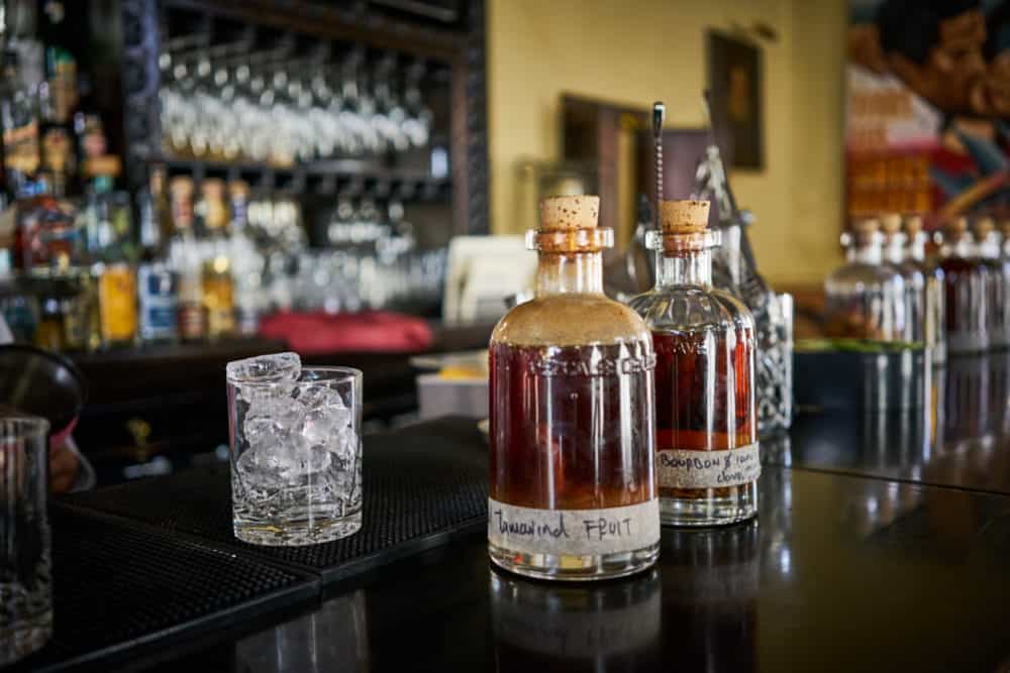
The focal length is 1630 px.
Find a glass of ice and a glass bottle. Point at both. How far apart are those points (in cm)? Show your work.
Glass of ice: pixel (294, 450), depth: about 93.4 cm
Glass bottle: pixel (573, 417), depth: about 86.9 cm
Offset in the image plane: about 15.8 cm
Depth offset = 93.4 - 86.9 = 6.5 cm
Straight-line distance = sqrt(offset in the image plane^2 + depth offset^2) = sqrt(15.8^2 + 6.5^2) = 17.1 cm
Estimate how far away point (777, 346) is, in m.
1.357
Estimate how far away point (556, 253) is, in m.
0.886
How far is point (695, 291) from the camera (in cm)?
100.6
